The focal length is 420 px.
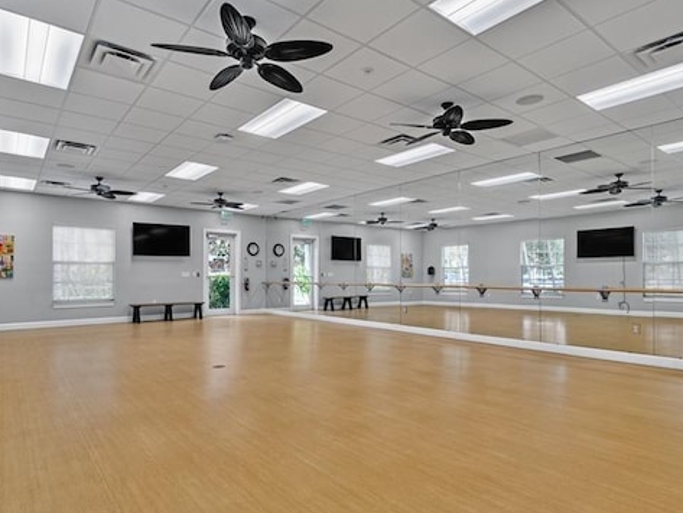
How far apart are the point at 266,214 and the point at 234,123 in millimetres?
7459

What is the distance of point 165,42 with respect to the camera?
3710 mm

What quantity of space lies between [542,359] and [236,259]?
913cm

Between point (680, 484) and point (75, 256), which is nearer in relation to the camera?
point (680, 484)

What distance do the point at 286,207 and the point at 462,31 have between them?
8547mm

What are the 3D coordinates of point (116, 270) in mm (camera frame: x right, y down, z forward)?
(-5869, 382, 10474)

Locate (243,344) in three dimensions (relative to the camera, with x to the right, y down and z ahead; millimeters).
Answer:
(-1702, 1521, 7006)

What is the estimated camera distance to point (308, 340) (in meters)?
7.66

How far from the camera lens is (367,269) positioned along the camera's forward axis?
1066 centimetres

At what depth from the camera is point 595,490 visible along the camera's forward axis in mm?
2248

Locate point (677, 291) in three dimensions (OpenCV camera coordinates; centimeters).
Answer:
(446, 48, 581)

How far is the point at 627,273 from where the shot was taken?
6499 millimetres

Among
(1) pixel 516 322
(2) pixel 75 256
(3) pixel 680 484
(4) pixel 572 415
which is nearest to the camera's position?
(3) pixel 680 484

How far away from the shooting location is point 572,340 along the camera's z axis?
6.67m

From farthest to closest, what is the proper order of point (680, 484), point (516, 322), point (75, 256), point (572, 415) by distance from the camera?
point (75, 256), point (516, 322), point (572, 415), point (680, 484)

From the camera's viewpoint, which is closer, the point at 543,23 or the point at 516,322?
the point at 543,23

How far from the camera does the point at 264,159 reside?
7.23m

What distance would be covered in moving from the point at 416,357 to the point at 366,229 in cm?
562

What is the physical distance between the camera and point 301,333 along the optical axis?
867 centimetres

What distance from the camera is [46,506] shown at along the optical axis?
6.33 ft

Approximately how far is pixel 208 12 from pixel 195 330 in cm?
698

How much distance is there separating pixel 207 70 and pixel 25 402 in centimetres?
360

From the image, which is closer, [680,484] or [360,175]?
[680,484]
